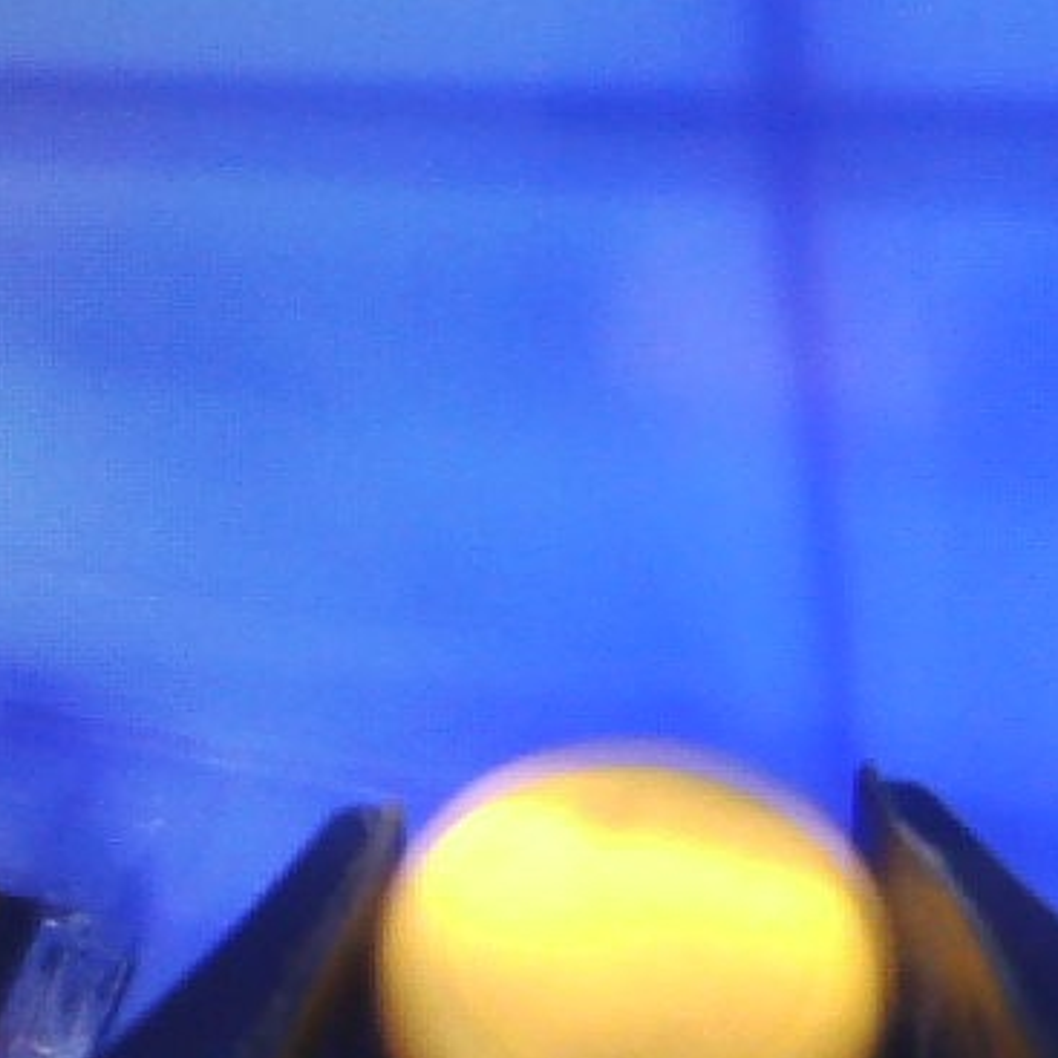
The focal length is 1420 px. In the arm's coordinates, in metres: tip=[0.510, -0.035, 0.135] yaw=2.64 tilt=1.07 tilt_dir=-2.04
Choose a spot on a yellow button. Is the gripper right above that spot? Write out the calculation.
Yellow button: at (641, 967)
Going straight down, the gripper lands at: (638, 907)
Error right in the picture: about 0.001 m
Error up in the picture: about -0.015 m
Picture right, in the arm's axes = (cos(yaw), sin(yaw)) = (cos(2.64), sin(2.64)) = (-0.877, 0.481)
Picture up, in the arm's axes = (-sin(yaw), cos(yaw)) = (-0.481, -0.877)
Move = error right * picture right + error up * picture up = 0.001 * (-0.877, 0.481) + (-0.015) * (-0.481, -0.877) = (0.006, 0.014) m
Goal = tip + move = (0.510, -0.035) + (0.006, 0.014) = (0.516, -0.021) m
Length of the move = sqrt(0.006^2 + 0.014^2) = 0.015 m
Lined up (within 0.02 m)? 0.015 < 0.02, so yes
